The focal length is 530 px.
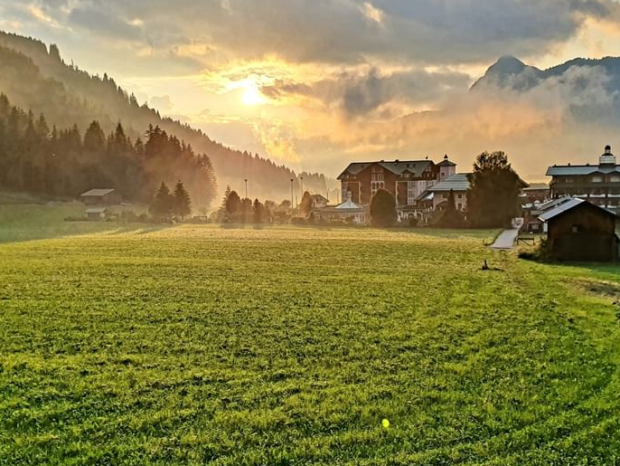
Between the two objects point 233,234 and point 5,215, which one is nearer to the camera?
point 233,234

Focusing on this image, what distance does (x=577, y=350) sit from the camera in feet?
45.6

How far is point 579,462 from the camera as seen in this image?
25.9ft

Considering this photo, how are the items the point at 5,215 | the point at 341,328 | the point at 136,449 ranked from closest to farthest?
the point at 136,449
the point at 341,328
the point at 5,215

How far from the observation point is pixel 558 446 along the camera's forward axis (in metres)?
8.44

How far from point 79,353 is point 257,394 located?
574 cm

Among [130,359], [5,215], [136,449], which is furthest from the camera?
[5,215]

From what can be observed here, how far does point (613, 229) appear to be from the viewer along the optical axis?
36085 mm

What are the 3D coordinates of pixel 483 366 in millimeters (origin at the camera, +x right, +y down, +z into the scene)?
(4222, 3243, 12719)

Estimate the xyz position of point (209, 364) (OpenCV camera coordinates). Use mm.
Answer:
(-2483, 3245, 13171)

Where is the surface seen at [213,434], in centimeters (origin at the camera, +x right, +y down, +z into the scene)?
(-167, 351, 923)

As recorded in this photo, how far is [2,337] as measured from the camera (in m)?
15.5

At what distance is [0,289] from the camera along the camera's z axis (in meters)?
22.9

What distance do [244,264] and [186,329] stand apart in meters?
16.2

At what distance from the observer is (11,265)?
30.2 metres

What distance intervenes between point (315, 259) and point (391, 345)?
69.4 feet

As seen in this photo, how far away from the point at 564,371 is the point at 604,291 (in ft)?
46.1

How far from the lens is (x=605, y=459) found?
7.96m

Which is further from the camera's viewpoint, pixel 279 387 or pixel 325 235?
pixel 325 235

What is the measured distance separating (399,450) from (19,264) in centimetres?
2845

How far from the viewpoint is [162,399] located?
1096cm

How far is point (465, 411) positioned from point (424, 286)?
15.1 meters

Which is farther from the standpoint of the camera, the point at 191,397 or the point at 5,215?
the point at 5,215
